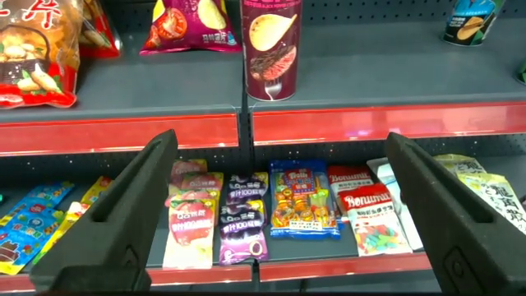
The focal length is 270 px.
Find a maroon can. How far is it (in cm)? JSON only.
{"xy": [271, 16], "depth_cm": 26.7}
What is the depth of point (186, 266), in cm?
59.0
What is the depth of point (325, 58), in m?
0.425
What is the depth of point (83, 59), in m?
0.440
